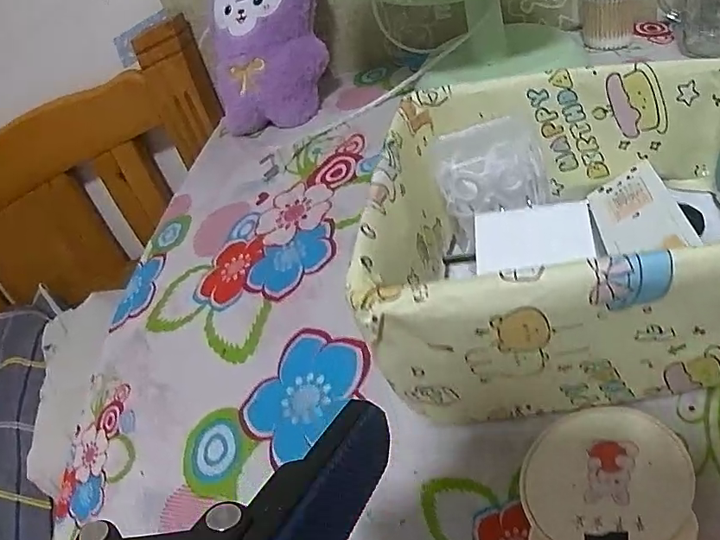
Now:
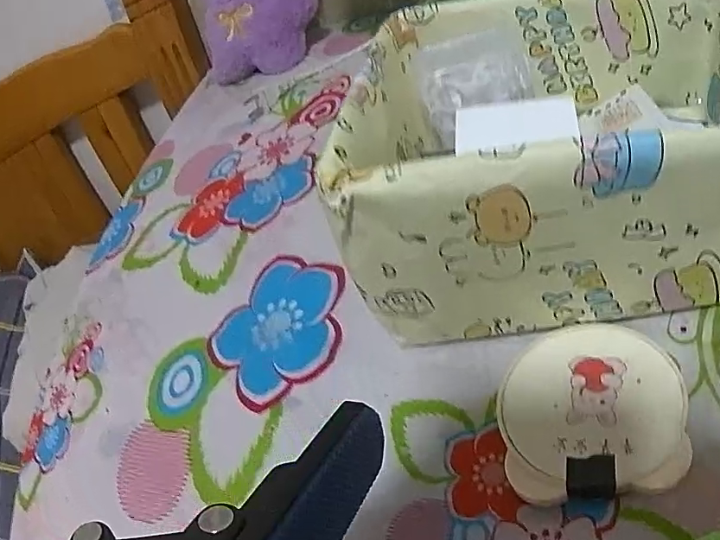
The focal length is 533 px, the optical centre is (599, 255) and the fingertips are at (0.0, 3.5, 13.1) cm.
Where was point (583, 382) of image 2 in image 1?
[599, 464]
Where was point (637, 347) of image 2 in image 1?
[648, 430]
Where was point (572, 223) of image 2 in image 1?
[588, 332]
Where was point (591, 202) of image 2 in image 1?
[605, 315]
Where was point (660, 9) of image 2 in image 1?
[669, 87]
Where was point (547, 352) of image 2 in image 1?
[565, 436]
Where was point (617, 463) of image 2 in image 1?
[630, 539]
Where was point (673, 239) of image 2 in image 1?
[681, 339]
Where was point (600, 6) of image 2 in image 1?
[610, 86]
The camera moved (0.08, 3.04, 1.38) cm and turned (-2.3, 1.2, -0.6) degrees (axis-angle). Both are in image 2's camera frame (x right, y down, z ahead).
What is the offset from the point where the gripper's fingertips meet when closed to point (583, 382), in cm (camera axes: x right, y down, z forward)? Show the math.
Match in image 1: (599, 464)
Lens distortion: too large to triangulate
Estimated depth ≈ 20.5 cm
Right of the camera = (x − centre x) × depth ÷ focal length = (583 − 599) × 20.5 ÷ 533 = -0.6 cm
Down from the camera = (y − centre y) × depth ÷ focal length = (382 − 255) × 20.5 ÷ 533 = 4.9 cm
From the fingertips = (right, down, depth) − fingertips = (-0.6, 4.9, 20.5) − (0.0, 3.5, 13.1) = (-0.6, 1.4, 7.4) cm
Would closing now pinch that exact spot? no
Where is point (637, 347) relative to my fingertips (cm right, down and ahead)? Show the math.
Match in image 1: (648, 430)
Lens distortion: too large to triangulate
Estimated depth ≈ 21.5 cm
Right of the camera = (x − centre x) × depth ÷ focal length = (637 − 599) × 21.5 ÷ 533 = 1.5 cm
Down from the camera = (y − centre y) × depth ÷ focal length = (347 − 255) × 21.5 ÷ 533 = 3.7 cm
From the fingertips = (right, down, depth) − fingertips = (1.5, 3.7, 21.5) − (0.0, 3.5, 13.1) = (1.5, 0.2, 8.4) cm
Would closing now pinch that exact spot? no
